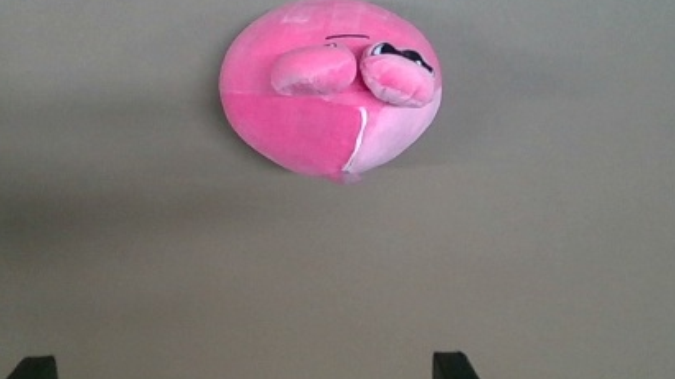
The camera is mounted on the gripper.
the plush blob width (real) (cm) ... 16.1
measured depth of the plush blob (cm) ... 48.3
